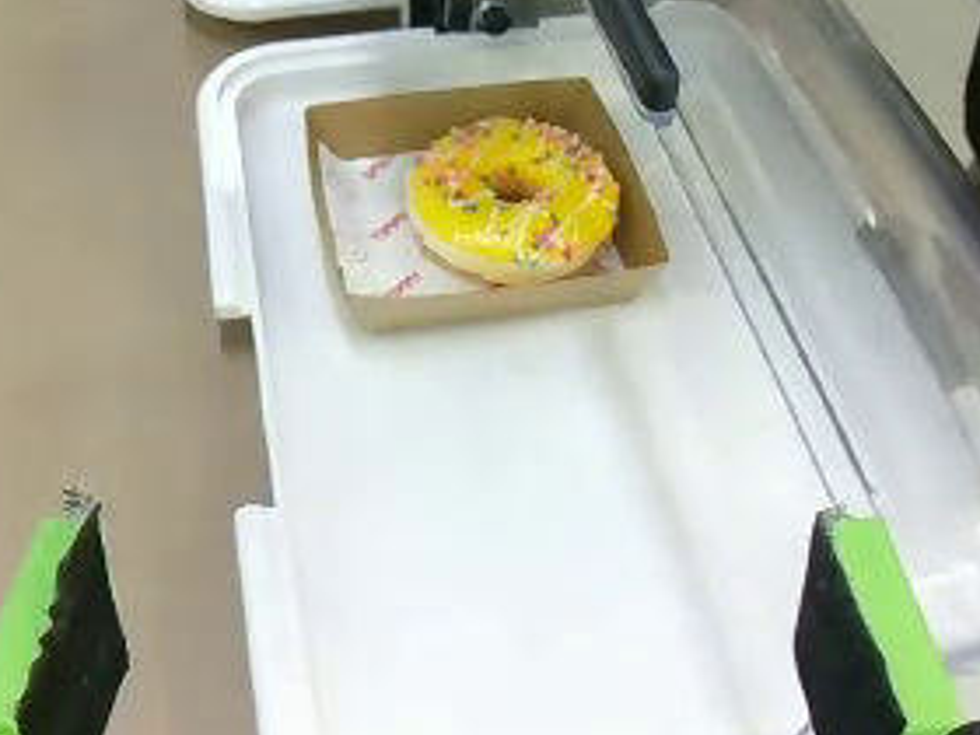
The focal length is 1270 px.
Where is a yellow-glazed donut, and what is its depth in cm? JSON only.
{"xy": [516, 201], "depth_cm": 56.9}
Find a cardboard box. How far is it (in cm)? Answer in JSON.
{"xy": [407, 120], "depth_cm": 61.6}
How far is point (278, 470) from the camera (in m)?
0.479
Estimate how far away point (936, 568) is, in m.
0.270
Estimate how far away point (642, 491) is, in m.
0.479
